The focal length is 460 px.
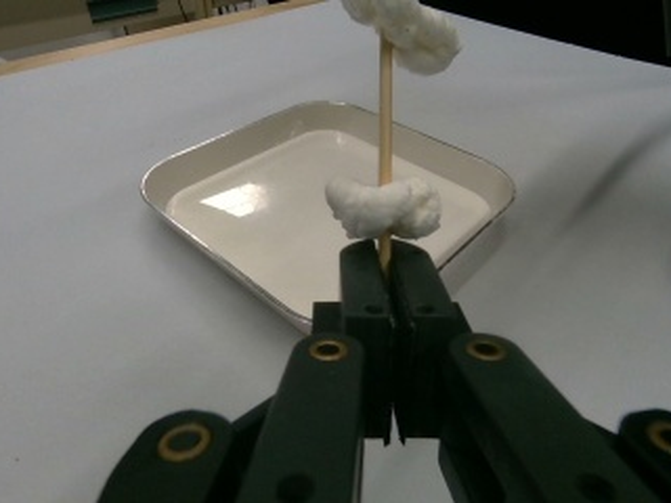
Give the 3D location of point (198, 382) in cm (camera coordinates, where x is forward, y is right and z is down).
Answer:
(16.3, -4.9, 4.7)

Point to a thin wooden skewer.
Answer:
(386,126)

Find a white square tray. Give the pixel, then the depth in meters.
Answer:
(204, 166), 0.253 meters

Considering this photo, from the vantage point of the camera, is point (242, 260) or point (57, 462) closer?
point (57, 462)

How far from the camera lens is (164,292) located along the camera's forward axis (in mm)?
195

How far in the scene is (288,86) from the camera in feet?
1.190

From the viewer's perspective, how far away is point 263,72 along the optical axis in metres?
0.383

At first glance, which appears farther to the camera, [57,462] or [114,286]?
[114,286]

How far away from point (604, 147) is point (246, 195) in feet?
0.795

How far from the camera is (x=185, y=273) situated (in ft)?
0.669

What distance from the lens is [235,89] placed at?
14.02 inches

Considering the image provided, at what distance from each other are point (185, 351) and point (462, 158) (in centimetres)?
17.8

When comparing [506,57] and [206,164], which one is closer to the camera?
[206,164]

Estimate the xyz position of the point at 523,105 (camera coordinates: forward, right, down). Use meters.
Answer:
(0.354, 0.146, -0.113)

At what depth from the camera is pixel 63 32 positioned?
133.5 centimetres

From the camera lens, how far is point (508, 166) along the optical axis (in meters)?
0.285

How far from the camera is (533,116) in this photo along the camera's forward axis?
34.1 centimetres

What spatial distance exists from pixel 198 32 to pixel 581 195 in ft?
1.286

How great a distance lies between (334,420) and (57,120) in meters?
0.331
